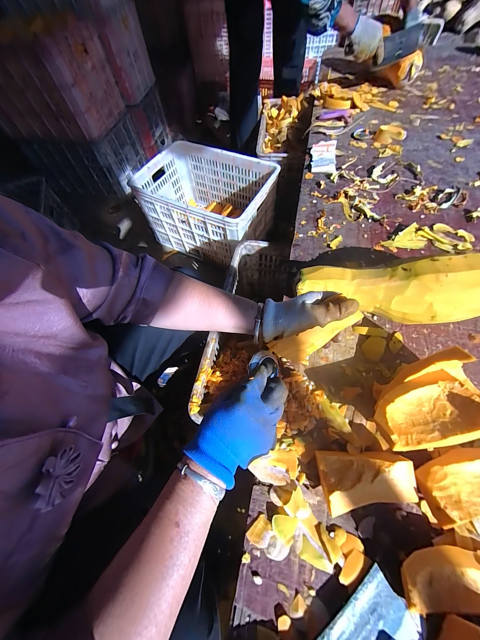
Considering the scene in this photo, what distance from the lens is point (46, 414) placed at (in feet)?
0.628

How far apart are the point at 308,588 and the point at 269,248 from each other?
672mm

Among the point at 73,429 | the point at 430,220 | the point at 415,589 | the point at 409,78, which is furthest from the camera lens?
the point at 409,78

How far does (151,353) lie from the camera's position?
39.3 centimetres

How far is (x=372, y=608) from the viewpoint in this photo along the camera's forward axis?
0.268m

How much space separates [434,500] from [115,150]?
5.362ft

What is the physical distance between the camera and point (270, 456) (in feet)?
1.138

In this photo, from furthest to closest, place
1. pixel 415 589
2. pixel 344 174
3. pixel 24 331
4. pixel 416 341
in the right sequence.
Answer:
pixel 344 174, pixel 416 341, pixel 415 589, pixel 24 331

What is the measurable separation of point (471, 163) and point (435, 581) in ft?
3.327

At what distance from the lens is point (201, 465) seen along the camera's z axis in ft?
0.788

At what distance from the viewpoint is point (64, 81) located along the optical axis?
83.5cm

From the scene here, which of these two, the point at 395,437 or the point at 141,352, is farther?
the point at 141,352

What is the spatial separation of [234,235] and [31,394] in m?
0.716

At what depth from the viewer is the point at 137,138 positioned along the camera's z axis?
1.246m

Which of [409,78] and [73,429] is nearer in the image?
[73,429]

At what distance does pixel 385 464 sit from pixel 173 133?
2281mm

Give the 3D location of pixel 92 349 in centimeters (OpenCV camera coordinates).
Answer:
(-17.5, 3.5, 26.2)

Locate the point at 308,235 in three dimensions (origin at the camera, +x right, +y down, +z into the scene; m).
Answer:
(0.177, -0.218, 0.573)

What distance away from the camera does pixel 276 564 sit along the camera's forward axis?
29.7cm

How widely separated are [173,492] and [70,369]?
0.550 ft

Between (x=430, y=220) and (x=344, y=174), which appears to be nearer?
(x=430, y=220)

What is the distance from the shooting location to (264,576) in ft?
0.960

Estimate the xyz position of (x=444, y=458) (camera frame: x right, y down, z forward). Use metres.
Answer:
(0.293, 0.199, 0.317)
